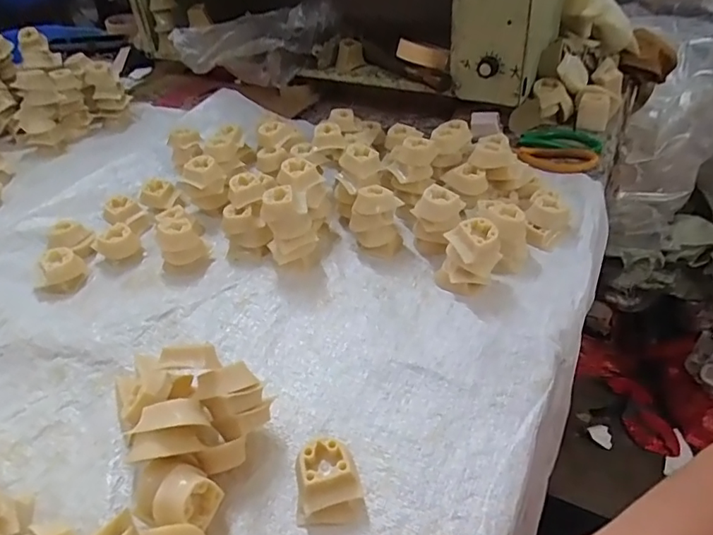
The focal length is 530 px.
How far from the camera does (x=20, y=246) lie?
1.946 feet

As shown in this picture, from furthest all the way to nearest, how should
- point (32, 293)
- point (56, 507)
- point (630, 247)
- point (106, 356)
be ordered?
point (630, 247), point (32, 293), point (106, 356), point (56, 507)

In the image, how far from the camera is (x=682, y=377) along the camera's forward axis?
1.185 m

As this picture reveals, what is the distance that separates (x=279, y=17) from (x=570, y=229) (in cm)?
54.1

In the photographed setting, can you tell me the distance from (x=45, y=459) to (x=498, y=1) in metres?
0.662

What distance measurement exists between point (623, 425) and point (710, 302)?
37.3 centimetres

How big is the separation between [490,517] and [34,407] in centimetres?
35.6

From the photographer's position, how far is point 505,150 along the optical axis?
588 millimetres

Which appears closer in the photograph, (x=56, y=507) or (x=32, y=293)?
(x=56, y=507)

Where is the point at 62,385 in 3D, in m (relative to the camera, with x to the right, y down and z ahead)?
(-0.244, 0.097, 0.439)

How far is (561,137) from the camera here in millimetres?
724

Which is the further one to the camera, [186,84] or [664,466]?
[664,466]

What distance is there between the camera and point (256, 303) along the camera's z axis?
1.634ft

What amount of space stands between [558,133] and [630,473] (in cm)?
74.8

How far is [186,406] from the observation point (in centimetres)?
33.6

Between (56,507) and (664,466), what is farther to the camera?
(664,466)

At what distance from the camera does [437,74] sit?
72.6 cm

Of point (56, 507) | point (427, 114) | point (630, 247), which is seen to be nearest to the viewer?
point (56, 507)

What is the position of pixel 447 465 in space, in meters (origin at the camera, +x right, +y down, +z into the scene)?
(0.062, 0.136, 0.365)

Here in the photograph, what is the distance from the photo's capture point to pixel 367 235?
1.755ft

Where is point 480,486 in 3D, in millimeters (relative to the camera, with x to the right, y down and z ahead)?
(82, 145, 351)

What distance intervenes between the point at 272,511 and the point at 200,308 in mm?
207

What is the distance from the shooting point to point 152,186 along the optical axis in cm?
63.6
